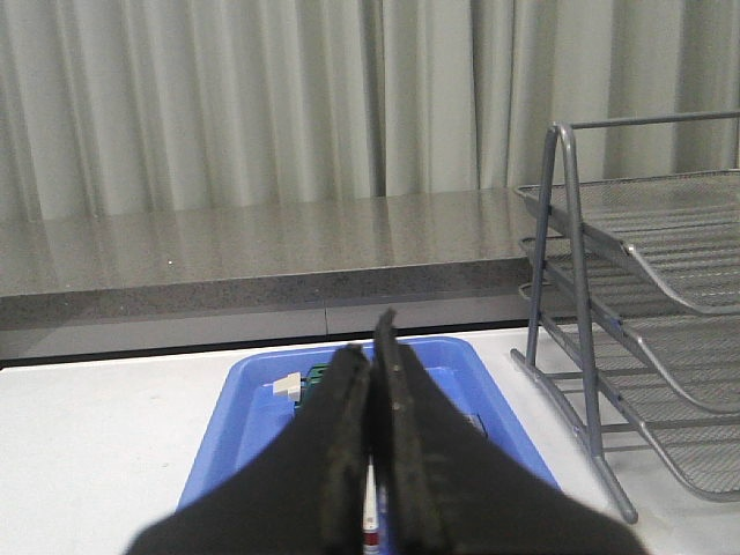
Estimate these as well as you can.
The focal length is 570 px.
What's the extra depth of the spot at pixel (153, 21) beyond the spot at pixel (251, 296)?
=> 50.2 cm
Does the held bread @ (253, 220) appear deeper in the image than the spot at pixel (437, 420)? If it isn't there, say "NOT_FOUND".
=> NOT_FOUND
